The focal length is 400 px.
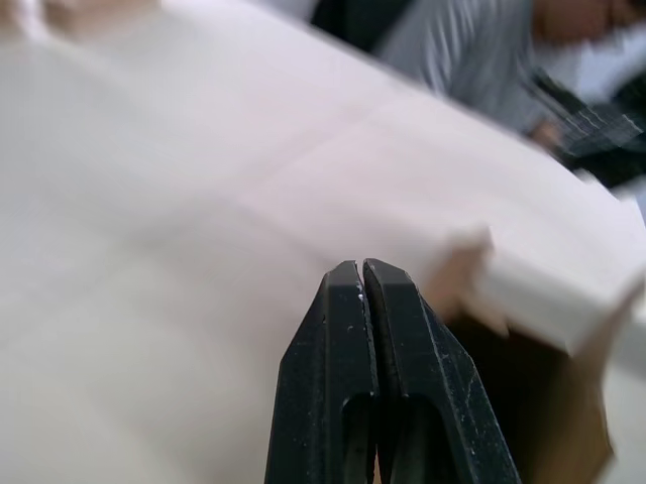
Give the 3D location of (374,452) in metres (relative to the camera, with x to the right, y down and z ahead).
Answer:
(0.008, 0.033, 0.062)

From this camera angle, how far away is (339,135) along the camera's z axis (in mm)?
400

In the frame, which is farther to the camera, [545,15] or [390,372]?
[545,15]

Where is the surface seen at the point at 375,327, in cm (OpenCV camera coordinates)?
(0.9, 1.5, 7.0)

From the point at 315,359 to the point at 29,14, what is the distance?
43.8 centimetres

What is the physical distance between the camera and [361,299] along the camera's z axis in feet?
0.237

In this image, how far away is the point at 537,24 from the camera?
2.770ft

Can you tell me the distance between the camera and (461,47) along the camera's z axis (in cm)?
86.3

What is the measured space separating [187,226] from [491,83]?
0.899 metres

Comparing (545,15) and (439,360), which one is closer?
(439,360)

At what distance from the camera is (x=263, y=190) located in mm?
297

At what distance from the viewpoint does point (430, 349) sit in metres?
0.062

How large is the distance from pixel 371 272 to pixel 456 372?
28 mm

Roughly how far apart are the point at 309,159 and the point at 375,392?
0.306m

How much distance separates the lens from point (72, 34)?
36.5cm

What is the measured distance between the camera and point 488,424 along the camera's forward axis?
0.056 meters

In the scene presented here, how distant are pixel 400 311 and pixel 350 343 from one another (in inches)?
0.45

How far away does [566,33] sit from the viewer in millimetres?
816

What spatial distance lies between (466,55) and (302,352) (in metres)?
0.983

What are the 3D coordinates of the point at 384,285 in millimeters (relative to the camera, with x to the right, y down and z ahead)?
(12, 8, 76)
